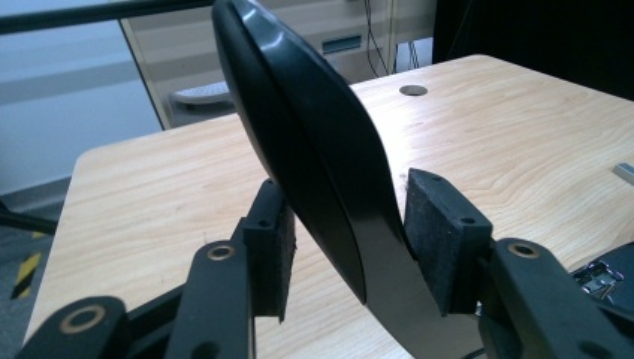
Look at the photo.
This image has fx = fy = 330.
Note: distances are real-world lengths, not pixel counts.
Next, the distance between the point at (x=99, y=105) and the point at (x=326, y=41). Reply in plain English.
Looks like 101 cm.
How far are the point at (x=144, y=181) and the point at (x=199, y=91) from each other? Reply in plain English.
Best guess: 164 cm.
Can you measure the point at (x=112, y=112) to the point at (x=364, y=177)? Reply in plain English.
149 cm or so.
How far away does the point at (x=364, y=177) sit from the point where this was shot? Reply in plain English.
7 cm, roughly.
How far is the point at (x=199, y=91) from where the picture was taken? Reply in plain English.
190 cm, roughly.
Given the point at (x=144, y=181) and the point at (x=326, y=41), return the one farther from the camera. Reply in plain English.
The point at (x=326, y=41) is farther.
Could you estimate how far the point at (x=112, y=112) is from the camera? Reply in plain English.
About 128 cm from the camera.
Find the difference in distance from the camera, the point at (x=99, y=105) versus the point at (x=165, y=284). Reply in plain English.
Approximately 95 cm.
